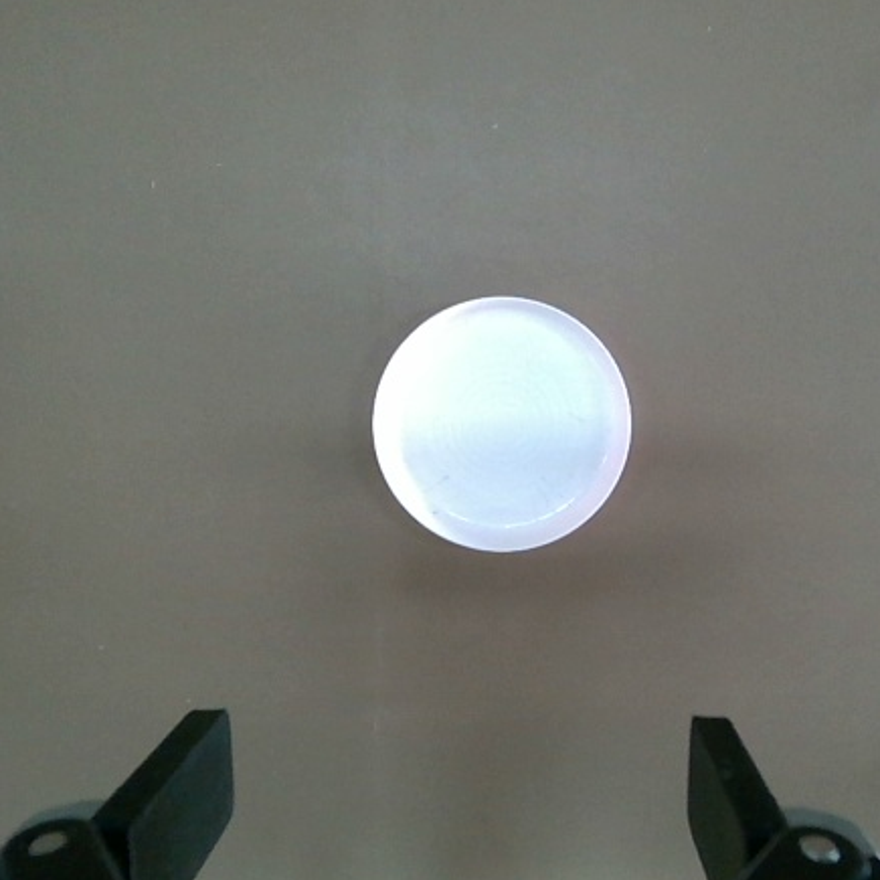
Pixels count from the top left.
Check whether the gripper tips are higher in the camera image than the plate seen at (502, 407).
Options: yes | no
no
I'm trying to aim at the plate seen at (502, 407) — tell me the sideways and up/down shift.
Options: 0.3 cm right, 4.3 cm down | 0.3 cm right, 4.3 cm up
0.3 cm right, 4.3 cm up
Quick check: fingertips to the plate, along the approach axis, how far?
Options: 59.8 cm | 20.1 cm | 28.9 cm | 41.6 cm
41.6 cm
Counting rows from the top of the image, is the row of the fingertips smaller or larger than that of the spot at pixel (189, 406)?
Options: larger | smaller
larger
